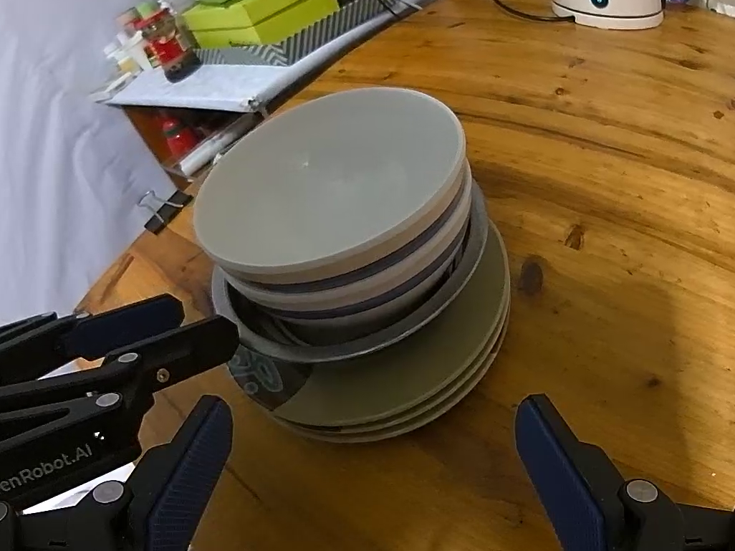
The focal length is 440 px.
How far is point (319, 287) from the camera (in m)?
0.14
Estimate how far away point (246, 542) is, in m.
0.18
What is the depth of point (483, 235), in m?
0.17
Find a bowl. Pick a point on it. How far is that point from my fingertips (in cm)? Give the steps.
Where the fingertips would meet: pixel (374, 404), depth: about 12.9 cm
Bowl: pixel (342, 178), depth: about 18.0 cm
Ahead = object depth - fingertip depth = 18.0 - 12.9 = 5.1 cm
Right of the fingertips: about -1.3 cm
Down from the fingertips: about -8.0 cm
Distance = sqrt(ahead^2 + right^2 + down^2) = sqrt(5.1^2 + (-1.3)^2 + (-8.0)^2) = 9.6 cm
